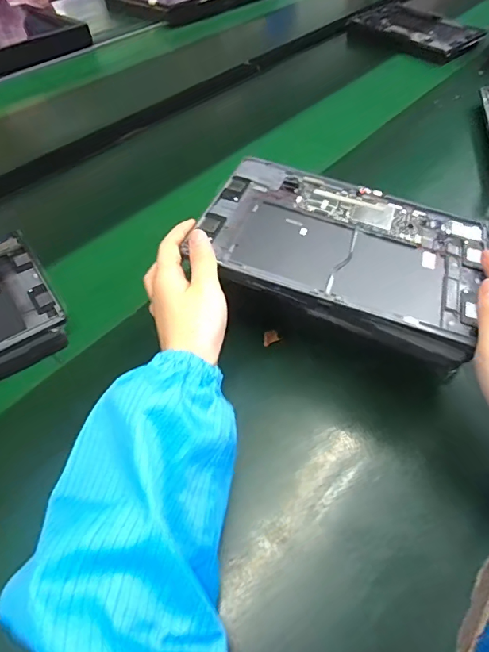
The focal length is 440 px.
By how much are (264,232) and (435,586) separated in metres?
0.305

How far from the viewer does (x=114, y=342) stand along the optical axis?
46.4 cm

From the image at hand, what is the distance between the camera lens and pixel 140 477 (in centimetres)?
24.8

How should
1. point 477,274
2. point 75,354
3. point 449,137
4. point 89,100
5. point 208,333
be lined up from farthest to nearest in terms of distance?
point 89,100 > point 449,137 > point 75,354 > point 477,274 > point 208,333

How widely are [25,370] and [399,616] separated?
0.370 metres

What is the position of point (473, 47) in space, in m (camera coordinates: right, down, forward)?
(0.498, -0.606, 0.898)

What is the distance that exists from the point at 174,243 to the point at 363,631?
1.032 ft

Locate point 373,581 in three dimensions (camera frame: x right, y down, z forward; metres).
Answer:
(0.094, 0.183, 0.329)

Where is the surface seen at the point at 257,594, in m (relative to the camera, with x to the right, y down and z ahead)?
(0.010, 0.189, 0.327)

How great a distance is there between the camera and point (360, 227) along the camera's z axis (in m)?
0.407

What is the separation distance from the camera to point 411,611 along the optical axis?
32.0 cm

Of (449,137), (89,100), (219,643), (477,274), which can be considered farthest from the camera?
(89,100)

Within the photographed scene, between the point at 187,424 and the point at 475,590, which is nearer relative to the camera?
the point at 187,424

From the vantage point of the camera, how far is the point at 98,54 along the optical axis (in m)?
1.182

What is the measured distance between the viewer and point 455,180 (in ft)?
2.165

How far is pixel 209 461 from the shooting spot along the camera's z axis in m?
0.286

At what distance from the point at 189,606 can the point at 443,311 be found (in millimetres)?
271

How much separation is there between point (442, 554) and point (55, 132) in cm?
148.5

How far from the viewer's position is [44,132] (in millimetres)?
1350

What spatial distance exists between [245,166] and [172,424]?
0.954ft

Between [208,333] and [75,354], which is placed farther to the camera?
[75,354]

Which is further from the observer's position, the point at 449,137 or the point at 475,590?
the point at 449,137

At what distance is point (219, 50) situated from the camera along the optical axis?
1.393 meters
